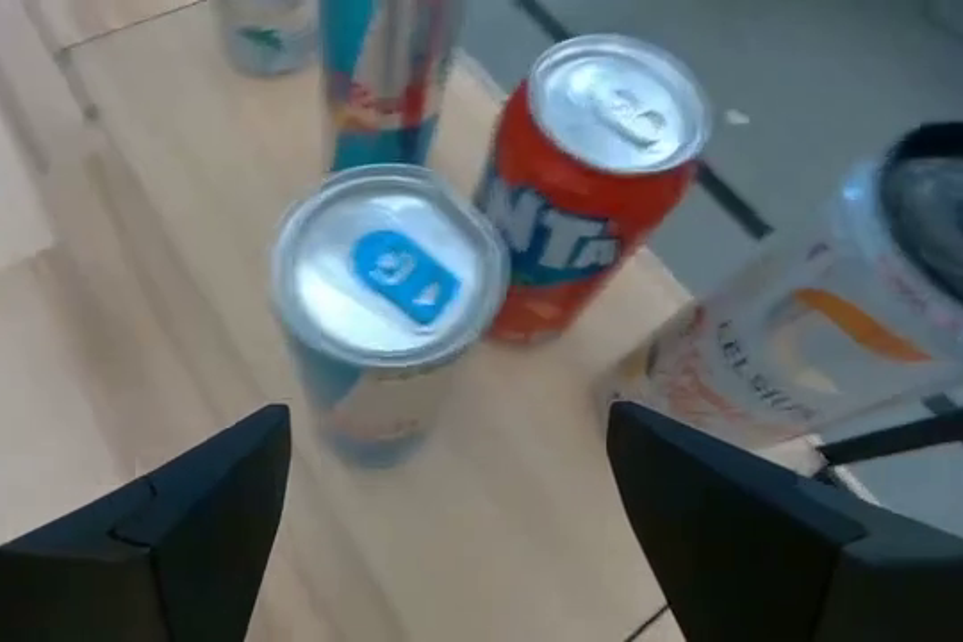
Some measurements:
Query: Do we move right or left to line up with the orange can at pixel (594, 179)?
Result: Right
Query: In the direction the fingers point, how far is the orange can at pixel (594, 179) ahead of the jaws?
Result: 3.0 inches
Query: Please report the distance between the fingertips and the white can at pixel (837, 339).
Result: 3.9 inches
